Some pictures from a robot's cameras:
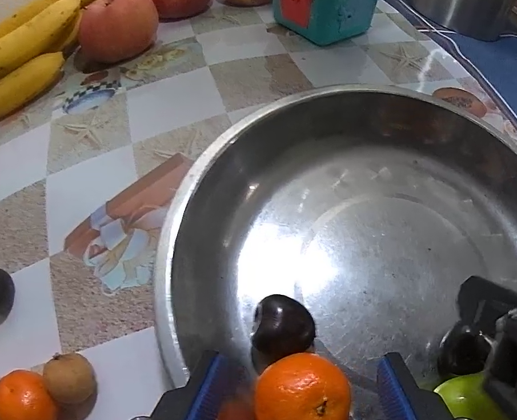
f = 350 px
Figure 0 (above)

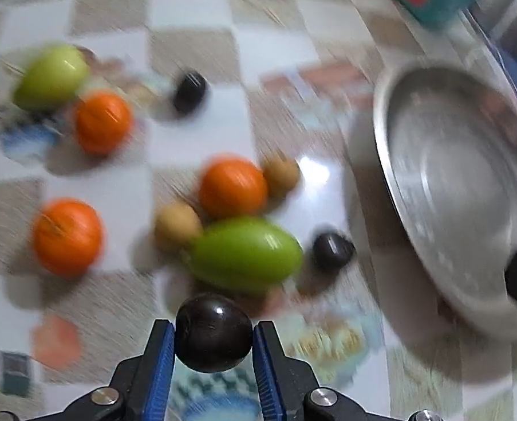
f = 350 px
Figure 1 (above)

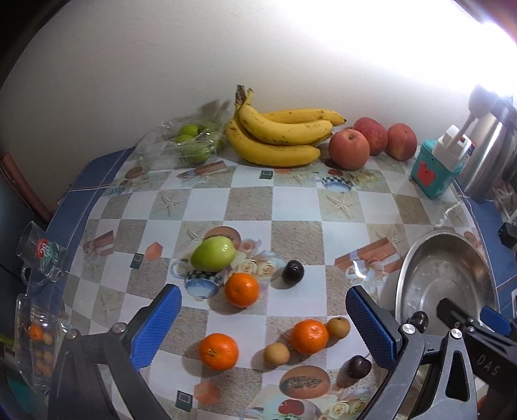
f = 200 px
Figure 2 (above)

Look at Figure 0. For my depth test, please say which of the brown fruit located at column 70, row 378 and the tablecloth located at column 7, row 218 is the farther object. tablecloth
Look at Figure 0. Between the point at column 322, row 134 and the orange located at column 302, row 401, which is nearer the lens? orange located at column 302, row 401
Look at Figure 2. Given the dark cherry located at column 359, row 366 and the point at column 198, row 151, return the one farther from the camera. point at column 198, row 151
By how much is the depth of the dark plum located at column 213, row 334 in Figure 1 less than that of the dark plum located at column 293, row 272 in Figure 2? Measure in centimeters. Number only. 10
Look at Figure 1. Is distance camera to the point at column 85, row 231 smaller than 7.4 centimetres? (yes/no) no
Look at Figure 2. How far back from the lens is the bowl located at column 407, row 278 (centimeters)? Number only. 19
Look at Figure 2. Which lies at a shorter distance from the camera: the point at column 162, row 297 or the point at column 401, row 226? point at column 162, row 297
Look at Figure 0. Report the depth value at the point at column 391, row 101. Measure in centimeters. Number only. 20
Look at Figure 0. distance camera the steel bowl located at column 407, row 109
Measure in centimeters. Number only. 20
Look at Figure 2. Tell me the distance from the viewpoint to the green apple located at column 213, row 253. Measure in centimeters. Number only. 22
